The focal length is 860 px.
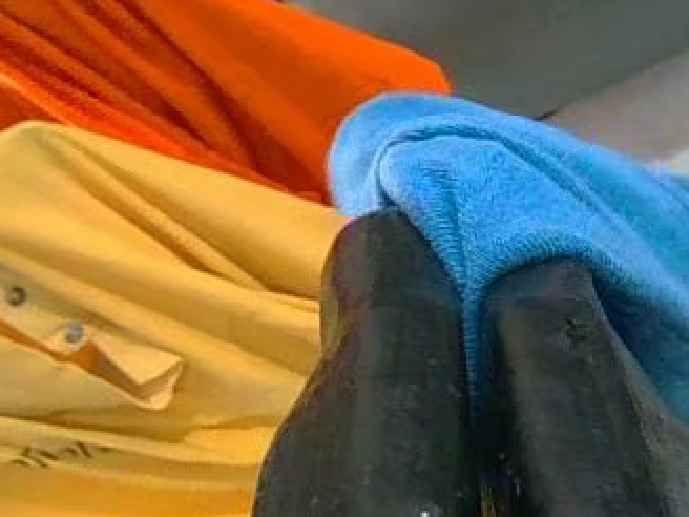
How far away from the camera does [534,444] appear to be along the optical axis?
0.203 ft

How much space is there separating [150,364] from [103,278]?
0.224 feet

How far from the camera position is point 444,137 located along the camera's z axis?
0.312 ft

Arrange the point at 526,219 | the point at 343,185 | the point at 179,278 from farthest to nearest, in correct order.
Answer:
the point at 179,278 → the point at 343,185 → the point at 526,219

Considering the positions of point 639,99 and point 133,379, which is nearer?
point 133,379

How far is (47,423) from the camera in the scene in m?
0.578

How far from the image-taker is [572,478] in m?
0.059

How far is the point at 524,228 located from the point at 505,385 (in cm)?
1.9

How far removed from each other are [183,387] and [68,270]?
0.390 ft

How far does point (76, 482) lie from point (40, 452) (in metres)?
0.040

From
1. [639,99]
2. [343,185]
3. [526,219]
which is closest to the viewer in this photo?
[526,219]

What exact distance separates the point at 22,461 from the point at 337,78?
345 mm

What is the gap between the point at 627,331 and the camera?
90 millimetres

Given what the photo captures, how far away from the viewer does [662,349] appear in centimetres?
9.3

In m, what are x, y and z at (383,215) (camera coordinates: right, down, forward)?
(0.004, -0.005, 0.089)

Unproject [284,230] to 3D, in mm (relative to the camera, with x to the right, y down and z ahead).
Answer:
(-42, -20, 600)

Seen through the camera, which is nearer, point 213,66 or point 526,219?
point 526,219

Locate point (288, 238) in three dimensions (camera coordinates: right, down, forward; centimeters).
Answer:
(-3.9, -1.4, 60.2)

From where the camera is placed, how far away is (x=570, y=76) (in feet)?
2.914

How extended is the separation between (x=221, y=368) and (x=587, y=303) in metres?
0.537

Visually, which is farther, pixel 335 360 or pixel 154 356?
pixel 154 356

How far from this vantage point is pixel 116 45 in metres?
0.583

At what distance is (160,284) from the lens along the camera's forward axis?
1.812 feet
